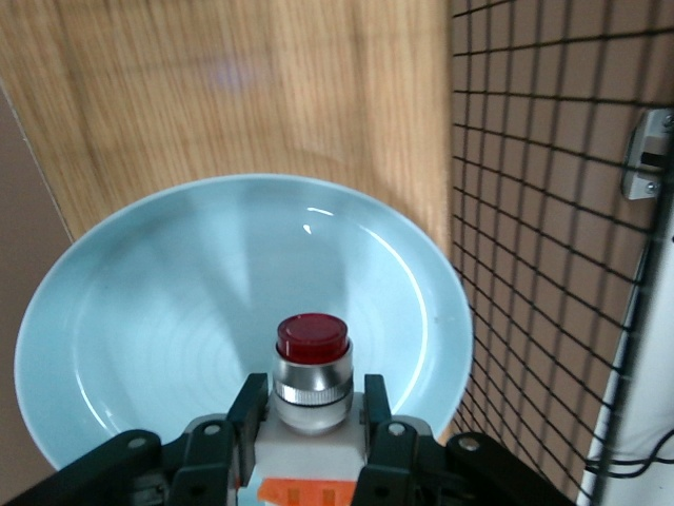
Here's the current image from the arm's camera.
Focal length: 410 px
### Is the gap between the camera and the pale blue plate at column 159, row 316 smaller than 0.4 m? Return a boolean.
True

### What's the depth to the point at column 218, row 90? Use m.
~0.139 m

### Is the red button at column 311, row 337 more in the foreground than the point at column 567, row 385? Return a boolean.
True

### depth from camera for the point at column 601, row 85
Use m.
~0.334 m

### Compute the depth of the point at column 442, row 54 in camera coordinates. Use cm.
~15.0 cm

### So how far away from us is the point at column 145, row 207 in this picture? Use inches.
~5.3 in

